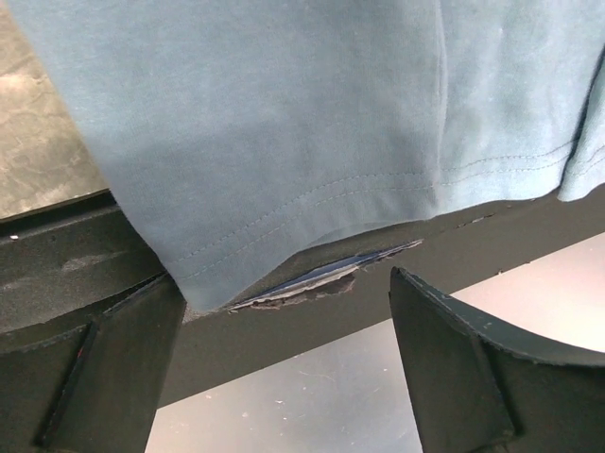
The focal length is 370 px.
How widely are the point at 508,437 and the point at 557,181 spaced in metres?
0.161

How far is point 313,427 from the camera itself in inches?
10.48

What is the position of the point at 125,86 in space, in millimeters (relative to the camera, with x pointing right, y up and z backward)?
(-51, 41, -106)

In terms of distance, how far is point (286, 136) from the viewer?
129 millimetres

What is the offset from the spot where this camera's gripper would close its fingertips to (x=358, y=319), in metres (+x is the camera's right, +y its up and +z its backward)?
(0.037, -0.032, -0.054)

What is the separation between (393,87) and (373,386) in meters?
0.208

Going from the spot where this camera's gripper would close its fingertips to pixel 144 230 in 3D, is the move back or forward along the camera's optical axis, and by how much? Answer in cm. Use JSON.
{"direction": "back", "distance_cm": 2.3}

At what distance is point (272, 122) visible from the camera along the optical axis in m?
0.126

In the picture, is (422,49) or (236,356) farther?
(236,356)

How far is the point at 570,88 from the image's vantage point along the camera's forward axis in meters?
0.157

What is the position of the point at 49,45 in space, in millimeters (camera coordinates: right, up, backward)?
(-65, 47, -94)

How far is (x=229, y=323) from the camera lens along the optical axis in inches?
6.75

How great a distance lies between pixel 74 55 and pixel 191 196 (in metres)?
0.051

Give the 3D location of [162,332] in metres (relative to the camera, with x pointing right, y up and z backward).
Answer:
(-0.047, -0.035, -0.124)

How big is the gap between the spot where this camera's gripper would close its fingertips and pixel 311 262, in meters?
0.020

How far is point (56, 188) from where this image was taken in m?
0.116

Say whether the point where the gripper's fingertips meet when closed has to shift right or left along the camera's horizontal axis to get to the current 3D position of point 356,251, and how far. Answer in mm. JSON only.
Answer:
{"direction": "right", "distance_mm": 32}

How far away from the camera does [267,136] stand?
0.127m

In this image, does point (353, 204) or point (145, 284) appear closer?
point (145, 284)

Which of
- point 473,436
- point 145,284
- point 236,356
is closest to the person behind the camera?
point 473,436

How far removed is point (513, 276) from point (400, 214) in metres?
0.131

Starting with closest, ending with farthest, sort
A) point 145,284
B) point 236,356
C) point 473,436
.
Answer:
1. point 473,436
2. point 145,284
3. point 236,356

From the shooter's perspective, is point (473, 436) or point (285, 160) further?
point (285, 160)

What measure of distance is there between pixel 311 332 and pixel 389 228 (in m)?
0.070

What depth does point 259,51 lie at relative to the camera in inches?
4.39

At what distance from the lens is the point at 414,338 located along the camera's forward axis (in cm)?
11.5

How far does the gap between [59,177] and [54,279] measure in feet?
0.136
